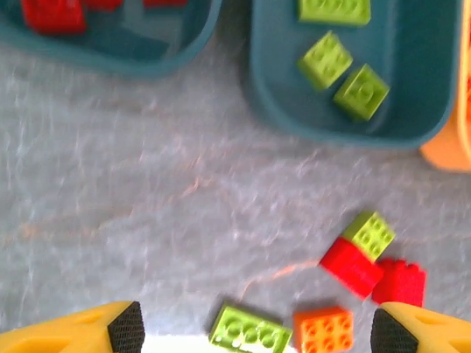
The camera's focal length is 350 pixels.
Question: Would you say the small olive-green brick @ (369, 231) is narrower than 2.2 cm? Return JSON.
Answer: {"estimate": false}

Question: Would the robot find the red lego @ (343, 260) narrow enough for its fingers, which open to 5.8 cm? Return JSON.
Answer: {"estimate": true}

Question: Which direction must the red lego @ (343, 260) be moved, horizontally, to be centred in the photograph? Return JSON.
Answer: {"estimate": "left"}

